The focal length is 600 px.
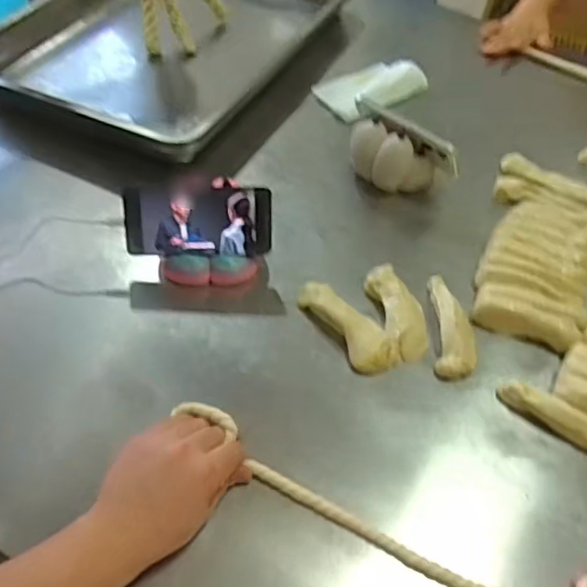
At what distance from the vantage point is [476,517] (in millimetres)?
537

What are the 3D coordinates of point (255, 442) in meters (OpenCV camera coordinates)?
(-0.036, 0.143, 0.558)

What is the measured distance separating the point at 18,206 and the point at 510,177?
65.7 cm

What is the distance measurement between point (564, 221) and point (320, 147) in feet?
1.146

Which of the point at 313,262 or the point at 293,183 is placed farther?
the point at 293,183

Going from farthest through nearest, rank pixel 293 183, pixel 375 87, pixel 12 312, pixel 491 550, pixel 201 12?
pixel 201 12 → pixel 375 87 → pixel 293 183 → pixel 12 312 → pixel 491 550

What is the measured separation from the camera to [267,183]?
827 millimetres

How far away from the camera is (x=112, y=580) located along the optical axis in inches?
17.19

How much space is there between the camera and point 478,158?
1.192 meters

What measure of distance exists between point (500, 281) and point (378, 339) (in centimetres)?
18.0

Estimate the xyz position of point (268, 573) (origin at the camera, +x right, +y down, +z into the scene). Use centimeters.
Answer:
(-2.2, 24.0, 49.2)

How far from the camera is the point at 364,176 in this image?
0.838 metres

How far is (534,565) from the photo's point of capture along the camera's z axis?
1.699ft

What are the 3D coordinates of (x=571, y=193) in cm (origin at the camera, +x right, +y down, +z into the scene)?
(38.7, -13.5, 84.8)

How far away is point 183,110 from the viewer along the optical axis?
3.041ft

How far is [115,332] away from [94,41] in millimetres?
602

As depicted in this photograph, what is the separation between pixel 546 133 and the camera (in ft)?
3.885

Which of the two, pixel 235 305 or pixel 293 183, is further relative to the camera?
pixel 293 183

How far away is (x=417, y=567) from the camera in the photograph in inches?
19.25

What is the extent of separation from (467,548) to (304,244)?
40.1 cm

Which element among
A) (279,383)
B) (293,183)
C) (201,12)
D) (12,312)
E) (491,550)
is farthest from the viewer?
(201,12)

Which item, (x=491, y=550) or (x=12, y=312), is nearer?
(x=491, y=550)

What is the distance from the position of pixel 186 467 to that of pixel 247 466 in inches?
3.41
